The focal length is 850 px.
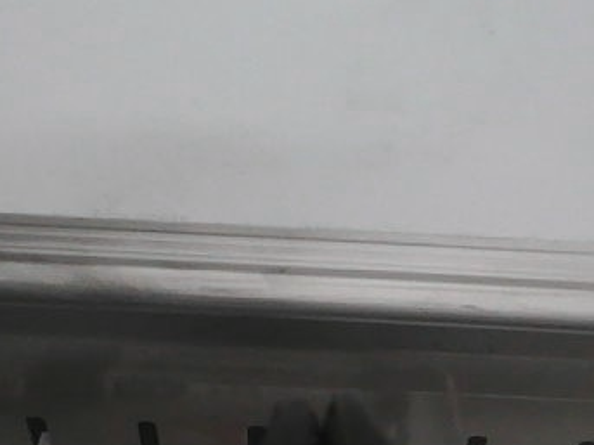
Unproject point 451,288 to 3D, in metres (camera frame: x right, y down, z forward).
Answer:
(0.036, 0.015, 0.196)

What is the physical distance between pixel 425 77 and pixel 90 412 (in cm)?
18.6

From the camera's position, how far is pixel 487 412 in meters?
0.29

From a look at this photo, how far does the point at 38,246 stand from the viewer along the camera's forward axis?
201 mm

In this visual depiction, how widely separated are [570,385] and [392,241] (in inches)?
4.41

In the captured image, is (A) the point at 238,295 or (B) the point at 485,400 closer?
(A) the point at 238,295

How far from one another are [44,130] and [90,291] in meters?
0.04

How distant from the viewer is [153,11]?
0.671ft

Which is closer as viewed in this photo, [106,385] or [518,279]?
[518,279]

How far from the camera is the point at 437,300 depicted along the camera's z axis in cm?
19.5

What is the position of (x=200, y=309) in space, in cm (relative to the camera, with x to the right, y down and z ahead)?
(-2.3, 2.0, 20.0)

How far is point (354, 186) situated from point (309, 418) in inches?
4.01

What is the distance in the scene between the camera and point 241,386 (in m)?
0.29

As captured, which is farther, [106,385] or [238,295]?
[106,385]

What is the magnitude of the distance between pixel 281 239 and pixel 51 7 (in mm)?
78

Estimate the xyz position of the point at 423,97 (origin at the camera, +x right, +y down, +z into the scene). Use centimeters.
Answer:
(3.0, -3.0, 20.1)

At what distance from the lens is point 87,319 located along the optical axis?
0.21 m

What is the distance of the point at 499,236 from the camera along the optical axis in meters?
0.20

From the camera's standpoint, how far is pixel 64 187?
20.3 centimetres

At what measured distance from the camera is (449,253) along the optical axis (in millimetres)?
197

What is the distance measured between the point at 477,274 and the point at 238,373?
0.12m
